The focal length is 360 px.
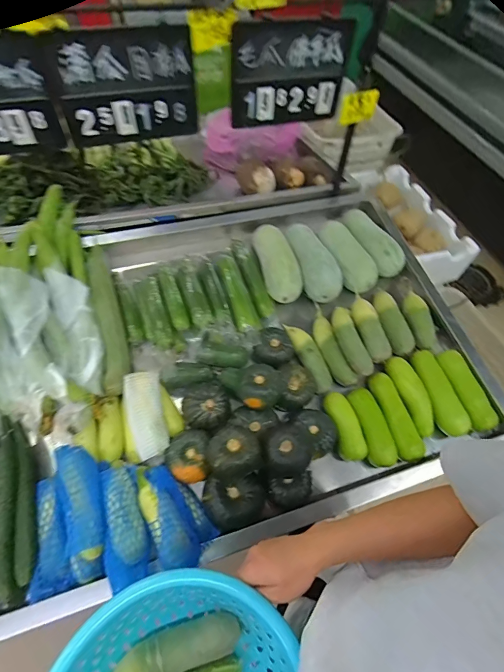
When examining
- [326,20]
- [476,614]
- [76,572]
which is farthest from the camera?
[326,20]

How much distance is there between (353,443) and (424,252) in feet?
3.002

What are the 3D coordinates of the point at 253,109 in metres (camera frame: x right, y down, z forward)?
(0.003, -0.571, 0.897)

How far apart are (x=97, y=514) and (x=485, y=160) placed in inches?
97.31

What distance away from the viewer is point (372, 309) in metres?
0.933

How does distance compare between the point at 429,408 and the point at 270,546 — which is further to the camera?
the point at 429,408

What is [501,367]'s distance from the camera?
1297mm

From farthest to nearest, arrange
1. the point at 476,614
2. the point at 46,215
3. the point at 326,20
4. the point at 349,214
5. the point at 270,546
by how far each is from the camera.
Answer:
the point at 349,214
the point at 46,215
the point at 326,20
the point at 270,546
the point at 476,614

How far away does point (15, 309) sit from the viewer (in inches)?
32.68

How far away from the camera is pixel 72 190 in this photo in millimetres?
1153

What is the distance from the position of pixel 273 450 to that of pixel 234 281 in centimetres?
45.2

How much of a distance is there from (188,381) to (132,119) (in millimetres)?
623

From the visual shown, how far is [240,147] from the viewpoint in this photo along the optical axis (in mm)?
1398

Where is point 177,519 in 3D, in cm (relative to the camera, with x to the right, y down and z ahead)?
(-14.0, 34.4, 66.8)

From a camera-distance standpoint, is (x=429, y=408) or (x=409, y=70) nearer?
(x=429, y=408)

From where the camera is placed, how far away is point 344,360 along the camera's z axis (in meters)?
0.900

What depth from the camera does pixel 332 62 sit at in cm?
87.2

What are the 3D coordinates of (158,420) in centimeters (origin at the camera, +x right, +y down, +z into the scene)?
(-20.3, 18.4, 77.6)

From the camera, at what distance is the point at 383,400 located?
0.878 meters

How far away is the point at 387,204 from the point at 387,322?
27.56 inches

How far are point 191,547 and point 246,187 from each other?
3.483ft

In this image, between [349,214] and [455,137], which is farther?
[455,137]

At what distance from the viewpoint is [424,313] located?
1009 mm
